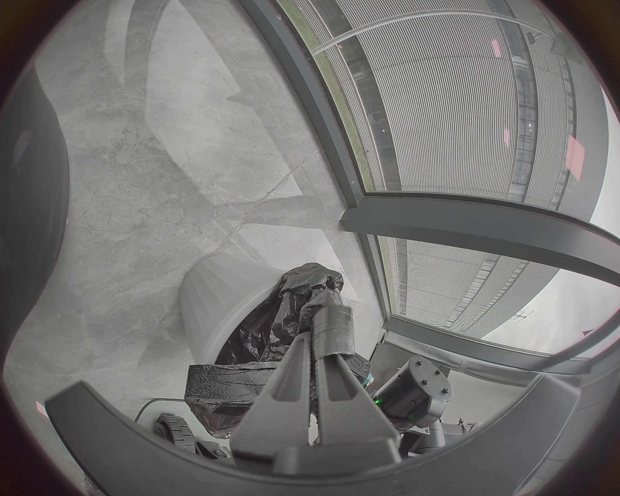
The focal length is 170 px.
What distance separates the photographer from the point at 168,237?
0.242m

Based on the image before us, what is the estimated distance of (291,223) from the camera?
460mm

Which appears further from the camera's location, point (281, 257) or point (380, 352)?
point (380, 352)

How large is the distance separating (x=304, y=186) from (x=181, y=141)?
33.1 cm

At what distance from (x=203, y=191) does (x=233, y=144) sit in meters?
0.120

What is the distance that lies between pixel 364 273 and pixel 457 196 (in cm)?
60.6

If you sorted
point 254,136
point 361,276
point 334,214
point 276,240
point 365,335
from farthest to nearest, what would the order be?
1. point 365,335
2. point 361,276
3. point 334,214
4. point 276,240
5. point 254,136

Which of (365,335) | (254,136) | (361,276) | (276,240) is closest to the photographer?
(254,136)

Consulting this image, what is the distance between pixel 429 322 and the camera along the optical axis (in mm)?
1306

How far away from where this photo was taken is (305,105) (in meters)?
0.398

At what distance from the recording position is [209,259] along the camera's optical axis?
0.956 ft

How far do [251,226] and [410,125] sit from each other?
0.517 metres

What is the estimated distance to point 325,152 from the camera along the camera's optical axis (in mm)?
511

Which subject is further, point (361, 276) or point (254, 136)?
point (361, 276)

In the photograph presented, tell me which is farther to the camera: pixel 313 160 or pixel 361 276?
pixel 361 276

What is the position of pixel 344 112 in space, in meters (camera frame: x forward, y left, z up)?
(0.433, -0.109, 0.438)

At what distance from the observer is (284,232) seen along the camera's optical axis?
447 mm

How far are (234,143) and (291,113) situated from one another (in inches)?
8.10

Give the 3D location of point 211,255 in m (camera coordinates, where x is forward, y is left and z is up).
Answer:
(0.310, 0.200, -0.012)

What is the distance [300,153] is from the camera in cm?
43.7

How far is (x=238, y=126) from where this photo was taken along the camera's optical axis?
0.291 metres

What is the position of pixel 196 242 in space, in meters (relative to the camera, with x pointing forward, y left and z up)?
(0.284, 0.218, 0.013)

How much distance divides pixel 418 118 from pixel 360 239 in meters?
0.555
